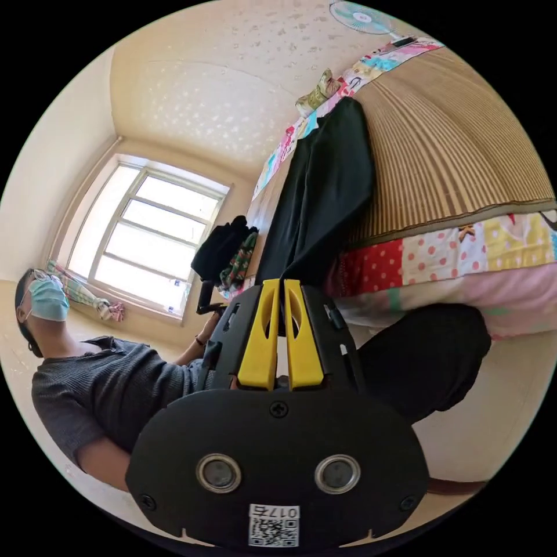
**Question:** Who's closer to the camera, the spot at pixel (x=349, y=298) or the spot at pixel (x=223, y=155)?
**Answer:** The spot at pixel (x=349, y=298)

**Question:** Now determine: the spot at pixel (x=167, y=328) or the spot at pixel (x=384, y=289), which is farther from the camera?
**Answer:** The spot at pixel (x=167, y=328)

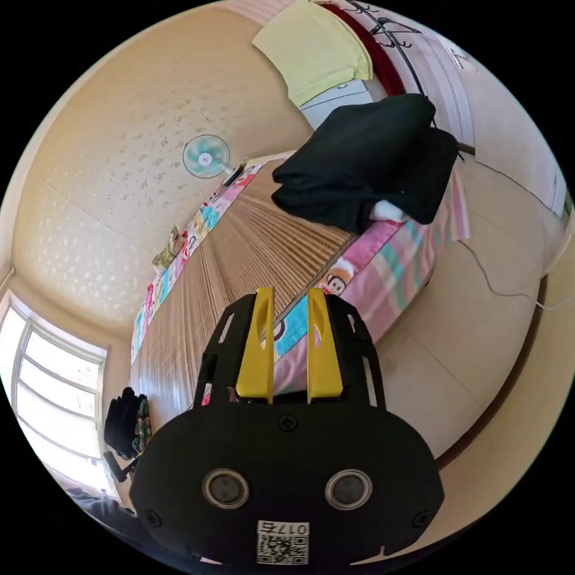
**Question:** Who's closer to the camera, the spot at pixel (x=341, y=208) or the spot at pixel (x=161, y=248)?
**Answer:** The spot at pixel (x=341, y=208)

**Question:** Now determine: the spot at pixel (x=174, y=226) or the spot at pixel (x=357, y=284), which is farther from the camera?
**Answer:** The spot at pixel (x=174, y=226)

